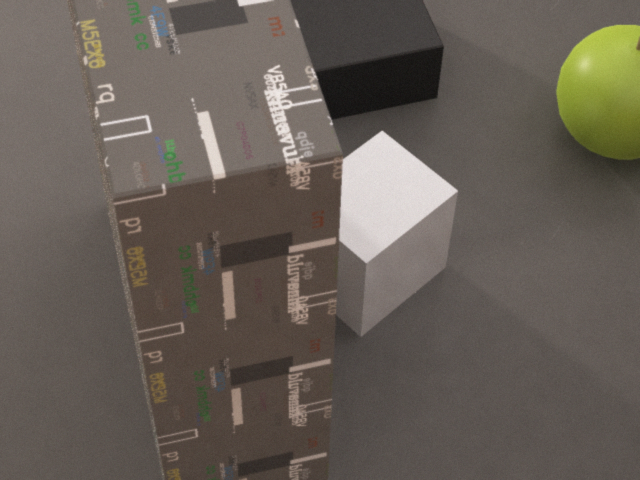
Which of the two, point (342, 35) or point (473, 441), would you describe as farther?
point (342, 35)

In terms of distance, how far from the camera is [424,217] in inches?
23.02

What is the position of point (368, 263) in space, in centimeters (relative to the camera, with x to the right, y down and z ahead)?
(2.1, 1.0, 57.2)

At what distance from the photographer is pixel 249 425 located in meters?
0.426

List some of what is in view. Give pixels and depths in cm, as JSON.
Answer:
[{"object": "block", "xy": [389, 230], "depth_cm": 58.0}]

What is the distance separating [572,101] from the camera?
65.4 centimetres

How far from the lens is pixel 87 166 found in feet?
2.220

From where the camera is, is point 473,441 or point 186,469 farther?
point 473,441

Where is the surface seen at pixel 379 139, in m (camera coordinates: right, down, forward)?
(0.028, -0.047, 0.611)

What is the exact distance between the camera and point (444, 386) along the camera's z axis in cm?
60.5

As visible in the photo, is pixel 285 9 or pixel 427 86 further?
pixel 427 86

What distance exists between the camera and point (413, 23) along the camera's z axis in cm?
68.3

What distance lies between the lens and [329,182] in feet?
1.090

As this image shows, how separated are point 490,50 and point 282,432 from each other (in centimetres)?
35.4

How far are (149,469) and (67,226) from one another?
0.463 ft

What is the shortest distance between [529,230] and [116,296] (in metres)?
0.206

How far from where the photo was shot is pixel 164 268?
1.129 feet

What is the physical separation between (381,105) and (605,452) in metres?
0.221
